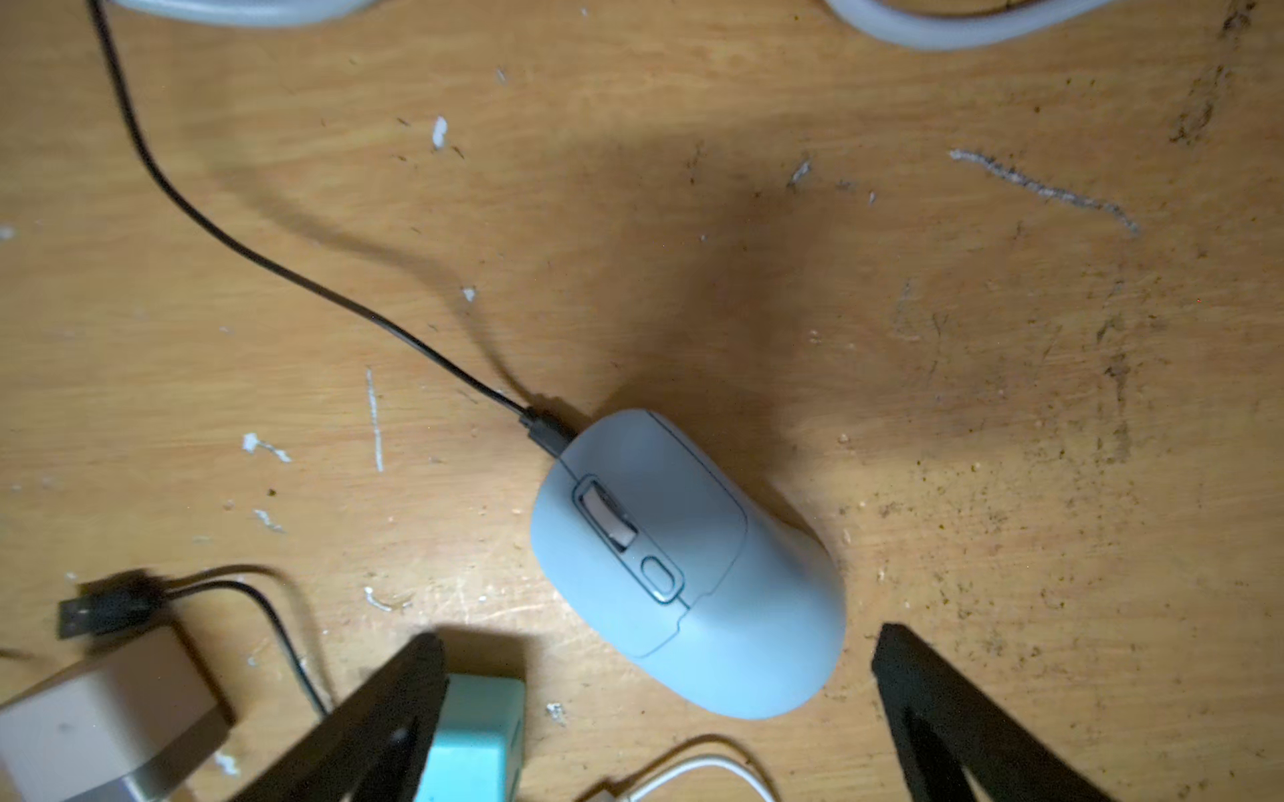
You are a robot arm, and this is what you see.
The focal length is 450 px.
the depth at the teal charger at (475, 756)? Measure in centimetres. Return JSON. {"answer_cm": 13.1}
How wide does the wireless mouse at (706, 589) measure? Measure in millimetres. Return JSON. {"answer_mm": 53}
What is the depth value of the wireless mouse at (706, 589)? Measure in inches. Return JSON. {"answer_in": 4.7}
